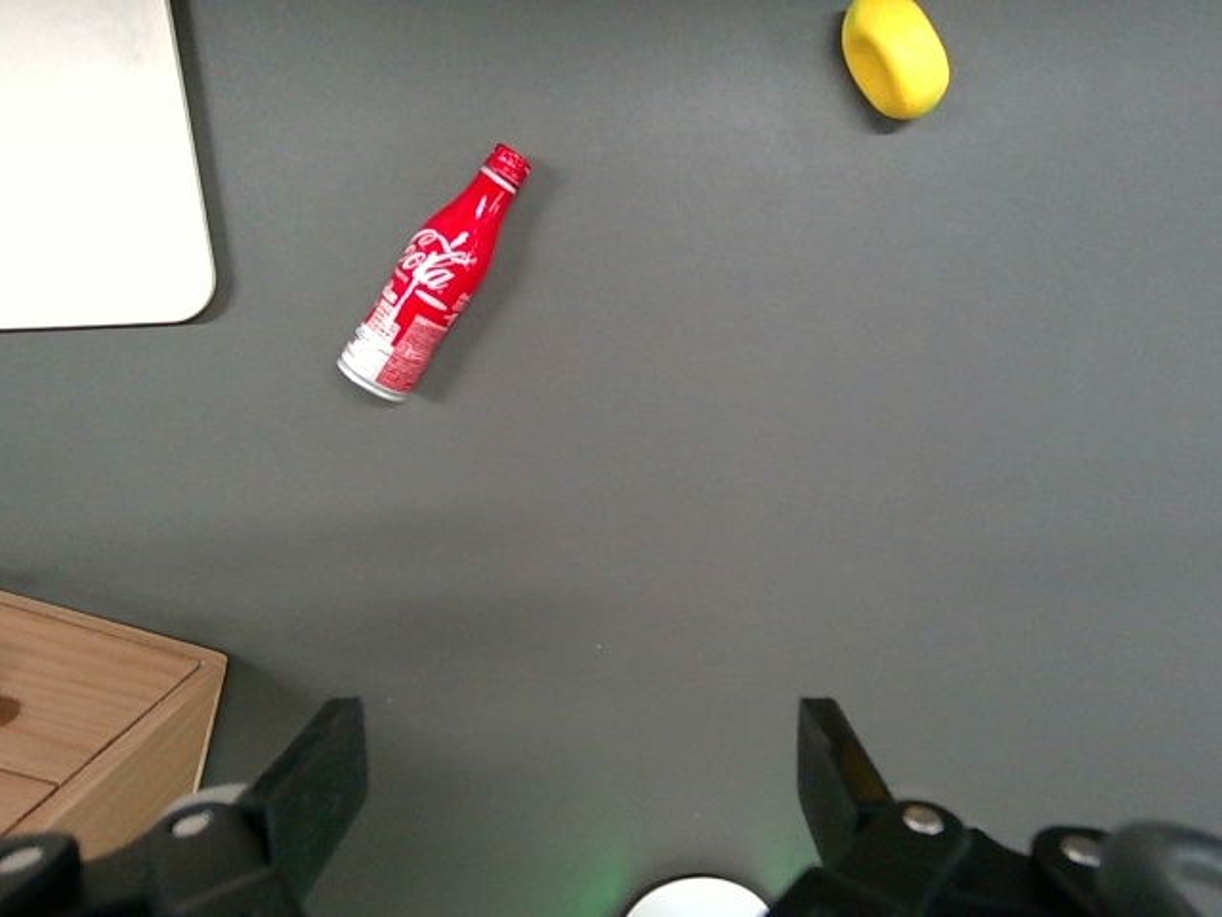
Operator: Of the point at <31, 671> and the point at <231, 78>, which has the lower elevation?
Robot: the point at <231, 78>
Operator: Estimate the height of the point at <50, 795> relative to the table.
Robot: 15.9 centimeters
